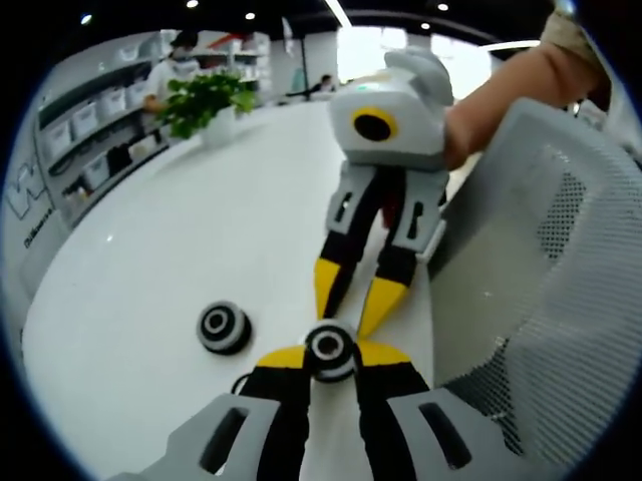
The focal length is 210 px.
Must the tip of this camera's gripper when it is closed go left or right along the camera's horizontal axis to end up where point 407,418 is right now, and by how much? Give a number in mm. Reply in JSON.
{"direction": "right", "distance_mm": 20}

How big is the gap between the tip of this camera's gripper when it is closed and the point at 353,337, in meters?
0.018

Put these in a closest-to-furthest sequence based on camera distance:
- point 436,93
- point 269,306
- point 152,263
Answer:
point 436,93
point 269,306
point 152,263

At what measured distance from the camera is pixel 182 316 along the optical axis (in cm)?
16.1

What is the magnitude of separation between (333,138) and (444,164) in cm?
44.9

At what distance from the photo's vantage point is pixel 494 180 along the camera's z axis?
14.5 centimetres

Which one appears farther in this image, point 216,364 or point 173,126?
point 173,126

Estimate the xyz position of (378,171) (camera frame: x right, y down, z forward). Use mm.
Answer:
(39, -58, 155)

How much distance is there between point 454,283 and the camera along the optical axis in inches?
7.13

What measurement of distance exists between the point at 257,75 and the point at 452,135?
4189mm

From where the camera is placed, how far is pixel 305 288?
18.2cm

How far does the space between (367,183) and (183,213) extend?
30.6 centimetres

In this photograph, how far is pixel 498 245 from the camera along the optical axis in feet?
0.470

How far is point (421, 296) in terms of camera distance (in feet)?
0.547

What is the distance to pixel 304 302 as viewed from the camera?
0.172 m

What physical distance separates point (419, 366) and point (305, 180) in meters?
0.298

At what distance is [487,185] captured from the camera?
0.500 ft

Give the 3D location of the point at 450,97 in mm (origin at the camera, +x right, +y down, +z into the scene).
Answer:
(77, -93, 93)

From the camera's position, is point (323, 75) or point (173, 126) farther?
point (323, 75)

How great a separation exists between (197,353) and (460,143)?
11.24 inches

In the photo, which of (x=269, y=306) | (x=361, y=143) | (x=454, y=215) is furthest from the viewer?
(x=454, y=215)

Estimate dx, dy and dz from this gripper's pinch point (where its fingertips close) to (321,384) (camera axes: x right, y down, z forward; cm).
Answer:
(-0.8, 3.4, 0.6)

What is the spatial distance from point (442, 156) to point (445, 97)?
4.1 cm

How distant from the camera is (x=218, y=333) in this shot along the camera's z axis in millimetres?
130

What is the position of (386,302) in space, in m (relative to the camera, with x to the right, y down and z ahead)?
(0.037, 0.035, 0.128)

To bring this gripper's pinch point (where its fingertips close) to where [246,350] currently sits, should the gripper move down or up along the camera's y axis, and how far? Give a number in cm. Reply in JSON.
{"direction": "down", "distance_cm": 2.1}
